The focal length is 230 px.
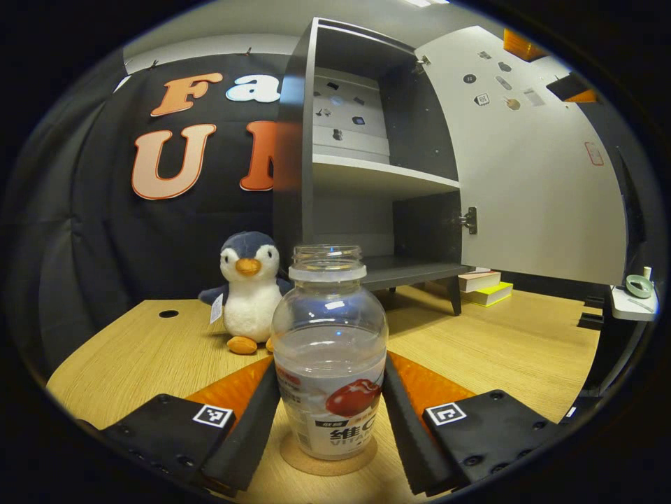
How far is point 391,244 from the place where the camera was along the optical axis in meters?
0.64

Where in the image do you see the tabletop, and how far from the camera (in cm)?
(484,349), 28.5 cm

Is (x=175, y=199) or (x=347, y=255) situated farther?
(x=175, y=199)

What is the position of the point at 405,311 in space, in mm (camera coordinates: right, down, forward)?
(172, 164, 508)

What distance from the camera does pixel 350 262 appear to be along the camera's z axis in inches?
4.32

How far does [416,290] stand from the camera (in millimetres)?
686

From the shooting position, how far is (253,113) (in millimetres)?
614

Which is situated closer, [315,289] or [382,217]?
[315,289]

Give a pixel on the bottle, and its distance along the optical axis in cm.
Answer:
(330, 349), 9.5 cm

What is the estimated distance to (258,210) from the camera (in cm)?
64.5

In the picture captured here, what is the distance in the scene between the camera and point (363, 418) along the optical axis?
3.82 inches

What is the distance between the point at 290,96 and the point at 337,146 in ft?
0.79

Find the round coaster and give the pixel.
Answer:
(330, 466)

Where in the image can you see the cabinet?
(295,139)

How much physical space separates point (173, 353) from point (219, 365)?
9.9cm

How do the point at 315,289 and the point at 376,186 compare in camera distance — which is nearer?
the point at 315,289

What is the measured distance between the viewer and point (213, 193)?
0.59 metres

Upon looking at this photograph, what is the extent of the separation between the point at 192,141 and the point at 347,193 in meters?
0.56

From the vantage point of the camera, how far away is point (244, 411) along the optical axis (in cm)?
7.0

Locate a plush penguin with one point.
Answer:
(247, 290)

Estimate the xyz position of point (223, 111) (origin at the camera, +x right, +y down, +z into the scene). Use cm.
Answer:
(-39.5, -57.6, 57.7)

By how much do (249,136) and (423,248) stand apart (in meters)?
0.66
